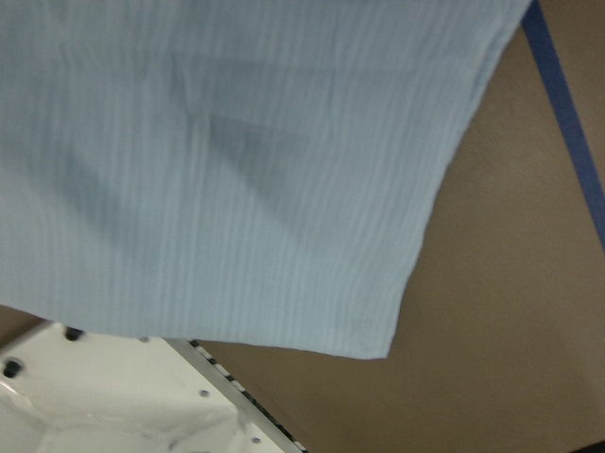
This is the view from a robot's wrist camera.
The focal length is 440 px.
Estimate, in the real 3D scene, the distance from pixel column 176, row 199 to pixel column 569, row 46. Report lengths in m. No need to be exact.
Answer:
0.22 metres
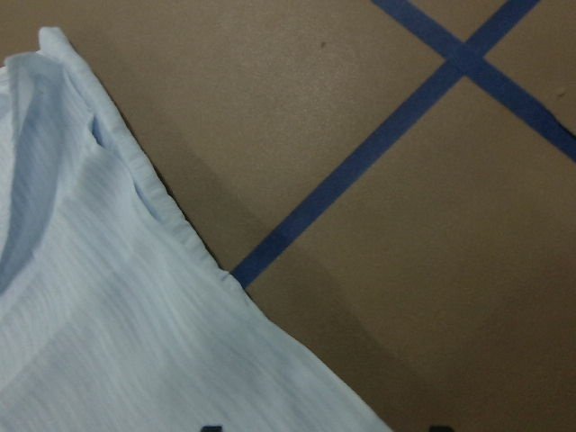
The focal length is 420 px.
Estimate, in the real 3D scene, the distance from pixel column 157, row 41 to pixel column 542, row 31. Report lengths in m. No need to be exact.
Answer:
0.18 metres
